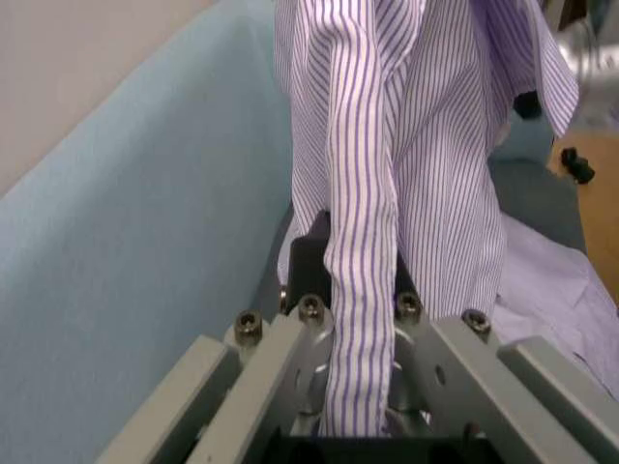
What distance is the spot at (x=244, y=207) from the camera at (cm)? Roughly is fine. 71 cm
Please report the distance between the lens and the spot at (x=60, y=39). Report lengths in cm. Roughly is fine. 43 cm
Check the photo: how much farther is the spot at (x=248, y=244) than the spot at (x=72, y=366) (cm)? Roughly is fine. 30 cm
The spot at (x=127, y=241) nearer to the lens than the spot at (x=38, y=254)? no
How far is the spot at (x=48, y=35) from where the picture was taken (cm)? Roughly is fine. 42 cm
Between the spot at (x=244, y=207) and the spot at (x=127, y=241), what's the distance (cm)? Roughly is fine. 27 cm
